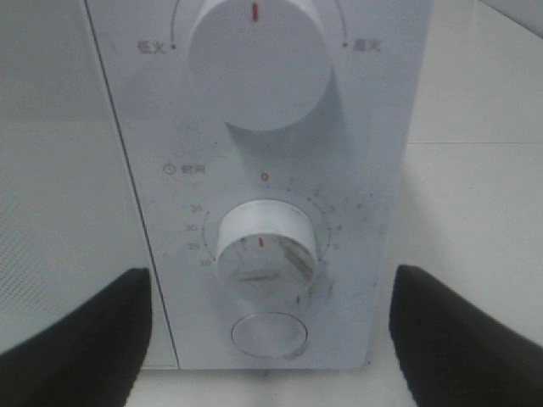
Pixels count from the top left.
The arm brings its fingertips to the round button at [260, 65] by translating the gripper 3 millimetres left, 63 millimetres up and 9 millimetres forward.
